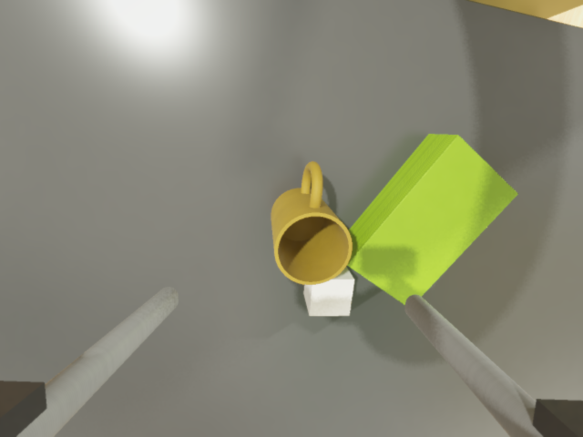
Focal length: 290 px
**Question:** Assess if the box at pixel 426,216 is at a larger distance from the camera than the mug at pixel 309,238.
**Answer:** no

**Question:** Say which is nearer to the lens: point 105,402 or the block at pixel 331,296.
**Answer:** block at pixel 331,296

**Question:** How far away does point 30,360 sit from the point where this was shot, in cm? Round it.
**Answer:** 37

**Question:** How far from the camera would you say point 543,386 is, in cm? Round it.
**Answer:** 47

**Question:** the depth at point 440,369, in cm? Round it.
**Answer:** 44

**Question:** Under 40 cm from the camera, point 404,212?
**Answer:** yes

